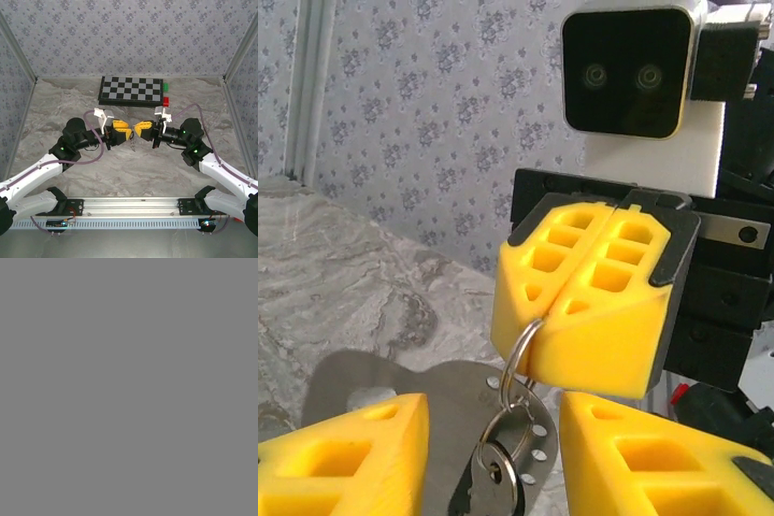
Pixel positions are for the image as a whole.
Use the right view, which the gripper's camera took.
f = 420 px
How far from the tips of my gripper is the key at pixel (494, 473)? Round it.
1 in
